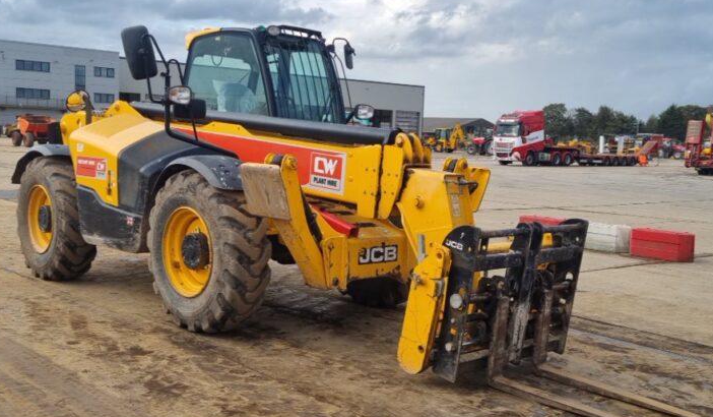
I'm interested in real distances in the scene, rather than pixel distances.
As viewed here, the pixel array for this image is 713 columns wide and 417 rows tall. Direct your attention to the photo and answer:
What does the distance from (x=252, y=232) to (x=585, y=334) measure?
118 inches

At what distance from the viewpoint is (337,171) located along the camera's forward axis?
5.53 m

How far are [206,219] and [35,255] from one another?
295cm

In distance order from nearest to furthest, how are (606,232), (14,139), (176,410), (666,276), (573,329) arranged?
(176,410)
(573,329)
(666,276)
(606,232)
(14,139)

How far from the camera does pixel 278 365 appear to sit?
4946 millimetres

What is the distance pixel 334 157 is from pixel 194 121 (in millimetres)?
1457

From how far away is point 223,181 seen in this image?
17.3 feet

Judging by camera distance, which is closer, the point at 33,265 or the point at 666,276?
the point at 33,265

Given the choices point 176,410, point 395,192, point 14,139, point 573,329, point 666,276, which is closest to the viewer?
point 176,410

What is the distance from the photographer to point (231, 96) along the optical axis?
641cm

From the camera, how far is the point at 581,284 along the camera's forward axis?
8508 millimetres

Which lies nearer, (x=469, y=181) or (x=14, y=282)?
(x=469, y=181)

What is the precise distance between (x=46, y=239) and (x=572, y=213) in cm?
1246

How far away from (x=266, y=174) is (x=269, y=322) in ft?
5.15

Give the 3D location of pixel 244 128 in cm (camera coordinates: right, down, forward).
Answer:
(-92, -65, 612)

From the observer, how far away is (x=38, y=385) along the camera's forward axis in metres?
4.37

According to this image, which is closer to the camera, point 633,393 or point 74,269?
point 633,393

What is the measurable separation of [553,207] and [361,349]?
13247 millimetres

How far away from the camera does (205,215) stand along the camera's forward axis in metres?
5.32

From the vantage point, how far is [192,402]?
4.22m

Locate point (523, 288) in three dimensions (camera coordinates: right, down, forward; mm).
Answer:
(1024, 489, 4606)

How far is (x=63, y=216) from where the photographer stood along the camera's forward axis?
22.7 feet

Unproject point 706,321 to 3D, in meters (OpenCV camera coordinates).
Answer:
(3.25, 1.05, 6.99)
